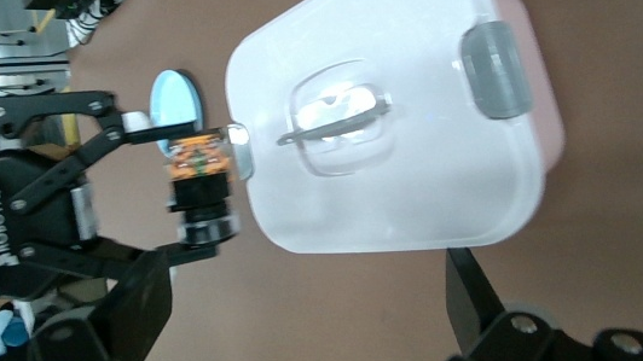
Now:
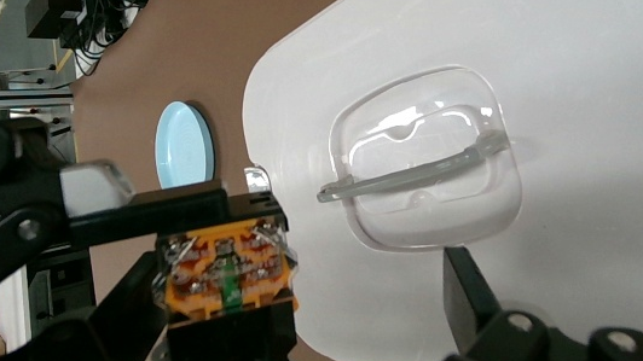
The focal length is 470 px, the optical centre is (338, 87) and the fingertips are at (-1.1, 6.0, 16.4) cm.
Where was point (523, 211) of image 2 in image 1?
[396, 149]
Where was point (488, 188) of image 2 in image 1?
[379, 136]
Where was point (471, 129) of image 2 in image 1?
[371, 99]
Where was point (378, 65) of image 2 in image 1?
[317, 56]
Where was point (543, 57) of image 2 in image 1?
[407, 56]
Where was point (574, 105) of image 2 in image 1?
[422, 86]
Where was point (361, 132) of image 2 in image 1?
[307, 99]
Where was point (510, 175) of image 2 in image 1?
[391, 127]
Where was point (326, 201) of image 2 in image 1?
[283, 144]
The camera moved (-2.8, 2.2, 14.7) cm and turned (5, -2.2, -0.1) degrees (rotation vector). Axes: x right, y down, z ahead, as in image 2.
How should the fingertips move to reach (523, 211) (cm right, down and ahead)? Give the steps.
Same point in image 1: (396, 149)
Lens distortion: small
With the camera's turn undone = (396, 149) rotated by (-5, 2.2, 0.1) degrees = (415, 192)
Shift in x = 415 - 523 = -108 px
Pixels from centre = 415 - 338 = 77 px
Depth = (focal length * move right - pixels from centre * move ahead) / shift = (470 * (-2.8) - 77 * 14.7) / (-108) = (-1316 - 1131.9) / (-108) = -2447.9 / (-108) = 22.7 cm
Right of the camera = (x - centre x) * depth / focal length = (523 - 338) * 22.7 / 470 = 8.9 cm
Down from the camera = (y - centre y) * depth / focal length = (211 - 87) * 22.7 / 470 = 6.0 cm
From the fingertips = (right, down, depth) - fingertips = (8.9, 6.0, 22.7) - (-1.1, 6.0, 16.4) = (10.0, 0.0, 6.3) cm
Between the fingers? no
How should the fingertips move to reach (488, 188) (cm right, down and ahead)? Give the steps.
Same point in image 1: (379, 136)
Lens distortion: small
With the camera's turn undone = (379, 136) rotated by (-5, 2.2, 0.1) degrees = (398, 178)
Shift in x = 398 - 488 = -90 px
Pixels from centre = 398 - 338 = 60 px
Depth = (focal length * move right - pixels from centre * move ahead) / shift = (470 * (-2.8) - 60 * 14.7) / (-90) = (-1316 - 882) / (-90) = -2198 / (-90) = 24.4 cm
Right of the camera = (x - centre x) * depth / focal length = (488 - 338) * 24.4 / 470 = 7.8 cm
Down from the camera = (y - centre y) * depth / focal length = (188 - 87) * 24.4 / 470 = 5.2 cm
From the fingertips = (right, down, depth) - fingertips = (7.8, 5.2, 24.4) - (-1.1, 6.0, 16.4) = (8.9, -0.8, 8.0) cm
Between the fingers? no
